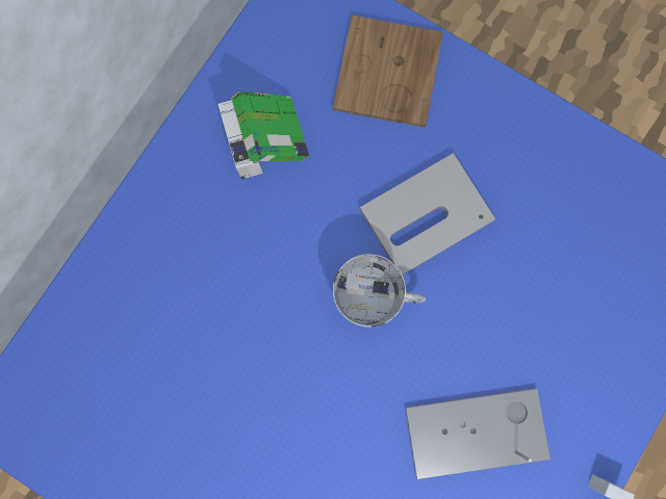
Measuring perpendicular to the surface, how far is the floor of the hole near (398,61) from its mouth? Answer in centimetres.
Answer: About 0.7 centimeters.
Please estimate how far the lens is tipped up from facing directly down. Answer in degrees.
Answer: About 8°.
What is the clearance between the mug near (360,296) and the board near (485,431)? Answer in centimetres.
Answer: About 12.4 centimeters.
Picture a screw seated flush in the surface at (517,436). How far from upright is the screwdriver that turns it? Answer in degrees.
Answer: About 0°.
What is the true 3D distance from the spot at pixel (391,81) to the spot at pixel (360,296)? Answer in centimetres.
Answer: About 32.8 centimeters.
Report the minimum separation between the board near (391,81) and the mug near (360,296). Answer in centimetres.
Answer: About 22.1 centimeters.
